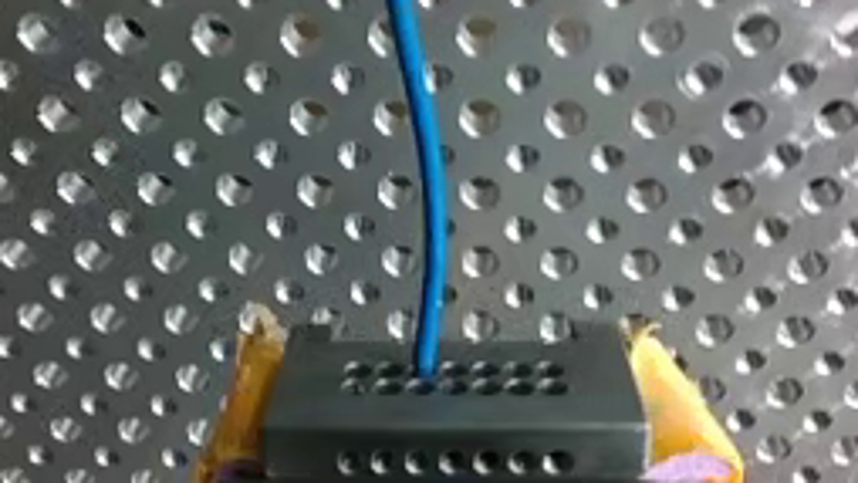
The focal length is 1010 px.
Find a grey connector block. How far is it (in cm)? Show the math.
Pixel: (525, 413)
Opposite edges: (271, 401), (640, 401)
Apparent size = 640 - 271 = 369 px
True size ≈ 4.3 cm
Depth = focal length * true size / apparent size = 1010 * 4.3 / 369 = 11.8 cm
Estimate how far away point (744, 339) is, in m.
0.26
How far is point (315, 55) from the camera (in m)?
0.23
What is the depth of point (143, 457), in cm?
30.0
